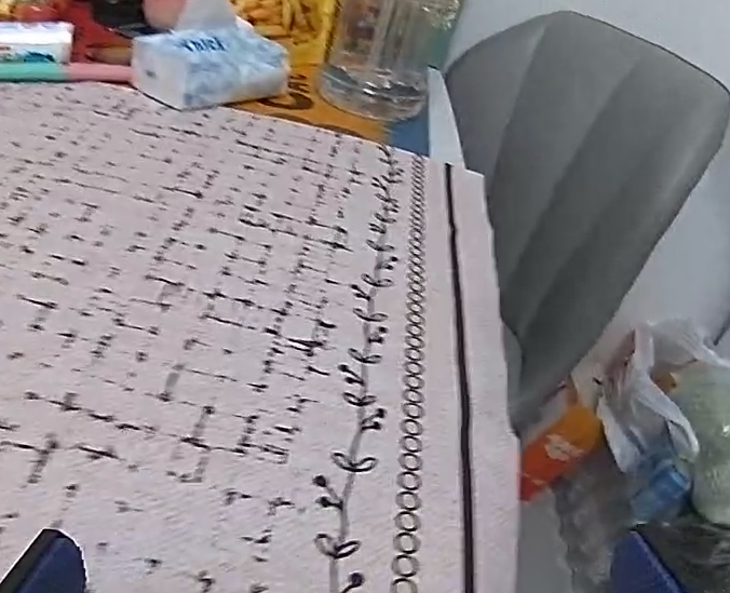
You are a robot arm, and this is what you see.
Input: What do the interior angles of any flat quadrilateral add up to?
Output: They add up to 360 degrees.
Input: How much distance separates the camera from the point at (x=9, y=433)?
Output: about 255mm
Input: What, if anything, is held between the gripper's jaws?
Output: Nothing is visibly held between the gripper's jaws.
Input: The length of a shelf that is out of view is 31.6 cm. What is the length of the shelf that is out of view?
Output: 31.6 cm
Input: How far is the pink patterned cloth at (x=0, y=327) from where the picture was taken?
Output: about 306mm
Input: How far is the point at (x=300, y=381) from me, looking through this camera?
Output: about 334mm
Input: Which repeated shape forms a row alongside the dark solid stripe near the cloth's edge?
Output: A row of small circles runs alongside the stripe.
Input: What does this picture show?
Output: A pale pinkish cloth with dark markings lies on a table with a pack of tissues and a clear glass container behind it, next to a grey chair and some bags.
